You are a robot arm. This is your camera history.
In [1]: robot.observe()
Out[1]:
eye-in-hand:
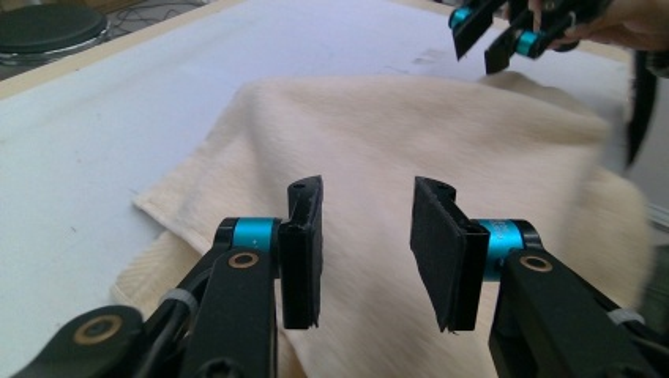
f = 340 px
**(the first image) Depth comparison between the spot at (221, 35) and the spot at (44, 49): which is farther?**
spot at (44, 49)

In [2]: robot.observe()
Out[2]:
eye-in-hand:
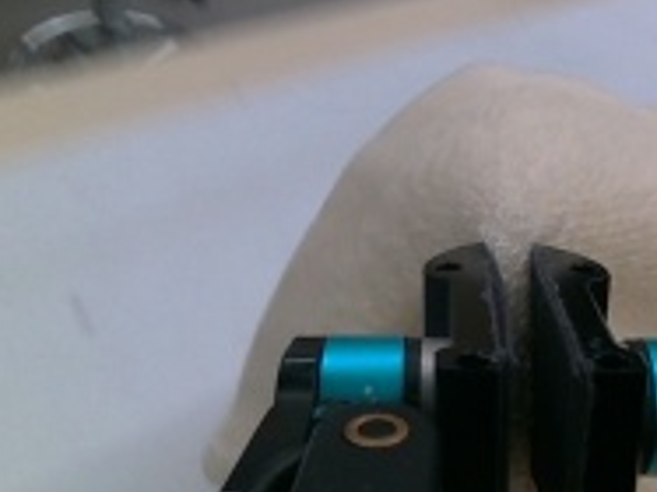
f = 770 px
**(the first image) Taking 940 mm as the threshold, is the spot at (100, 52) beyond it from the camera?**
No

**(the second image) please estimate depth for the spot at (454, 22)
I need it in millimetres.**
466

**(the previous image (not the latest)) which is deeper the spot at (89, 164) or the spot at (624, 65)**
spot at (624, 65)

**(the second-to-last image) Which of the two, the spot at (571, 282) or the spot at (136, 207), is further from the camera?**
spot at (136, 207)

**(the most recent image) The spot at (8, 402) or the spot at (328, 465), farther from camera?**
spot at (8, 402)

